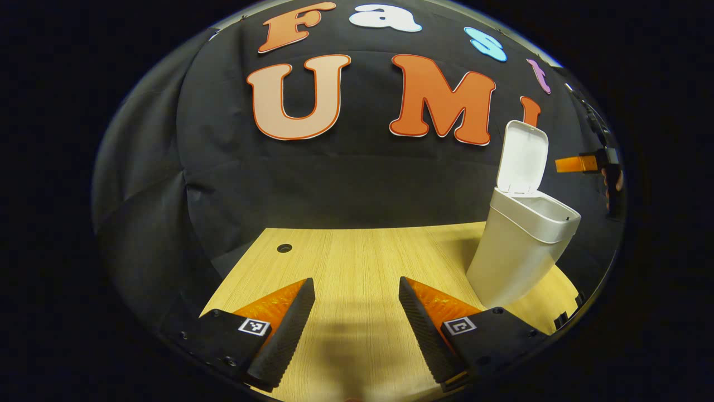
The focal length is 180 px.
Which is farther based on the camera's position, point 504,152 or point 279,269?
point 279,269

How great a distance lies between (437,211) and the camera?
58.2cm

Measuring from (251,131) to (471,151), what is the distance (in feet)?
2.23

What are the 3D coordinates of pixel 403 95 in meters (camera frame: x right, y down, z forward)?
(0.121, -0.325, 0.376)

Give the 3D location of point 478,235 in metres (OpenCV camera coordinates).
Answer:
(0.456, 0.131, 0.546)

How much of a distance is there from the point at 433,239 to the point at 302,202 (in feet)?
1.50

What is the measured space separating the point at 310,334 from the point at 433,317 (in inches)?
12.90

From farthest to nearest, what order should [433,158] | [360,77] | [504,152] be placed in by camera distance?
[433,158], [360,77], [504,152]

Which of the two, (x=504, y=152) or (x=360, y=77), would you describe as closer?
(x=504, y=152)

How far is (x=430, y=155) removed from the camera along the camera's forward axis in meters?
0.47

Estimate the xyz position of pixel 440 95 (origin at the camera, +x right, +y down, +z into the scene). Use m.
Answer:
(0.231, -0.343, 0.365)

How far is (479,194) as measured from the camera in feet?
1.78

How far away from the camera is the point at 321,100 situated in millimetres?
384

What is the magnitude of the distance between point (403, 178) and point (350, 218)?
0.23 meters

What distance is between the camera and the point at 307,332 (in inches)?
10.67

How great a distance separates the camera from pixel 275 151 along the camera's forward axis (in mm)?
463

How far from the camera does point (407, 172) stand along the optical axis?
50.4cm

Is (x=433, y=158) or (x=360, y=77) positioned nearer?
(x=360, y=77)

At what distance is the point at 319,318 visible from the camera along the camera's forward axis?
30.9cm

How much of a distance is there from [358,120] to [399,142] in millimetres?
131

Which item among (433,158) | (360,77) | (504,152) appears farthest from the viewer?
(433,158)

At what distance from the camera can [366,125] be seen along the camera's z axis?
0.43 metres

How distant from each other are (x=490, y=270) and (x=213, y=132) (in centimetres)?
88.2
